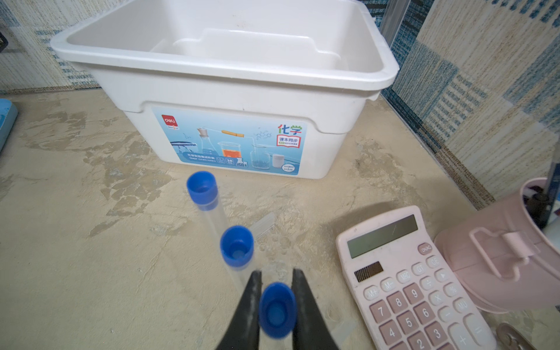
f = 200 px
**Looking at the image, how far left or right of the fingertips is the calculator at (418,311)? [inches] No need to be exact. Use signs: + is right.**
6

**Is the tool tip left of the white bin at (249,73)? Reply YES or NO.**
NO

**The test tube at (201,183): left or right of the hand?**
left

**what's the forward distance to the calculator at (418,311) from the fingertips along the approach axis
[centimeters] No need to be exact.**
6

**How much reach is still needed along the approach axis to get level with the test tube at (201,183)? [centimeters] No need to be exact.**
4

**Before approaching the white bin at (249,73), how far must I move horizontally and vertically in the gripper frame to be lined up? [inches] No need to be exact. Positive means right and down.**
[-1, -3]

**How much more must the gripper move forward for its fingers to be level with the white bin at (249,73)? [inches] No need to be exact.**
5

